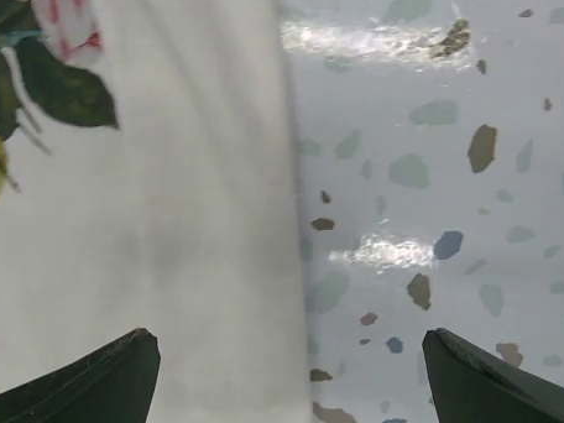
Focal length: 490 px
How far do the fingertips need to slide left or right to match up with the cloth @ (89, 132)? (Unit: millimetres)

Taken left-right from the claw, the cloth is located 85 millimetres left.

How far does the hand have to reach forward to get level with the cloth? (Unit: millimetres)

Counting only the direction the gripper points, the cloth is ahead of the jaw tips by 97 millimetres.

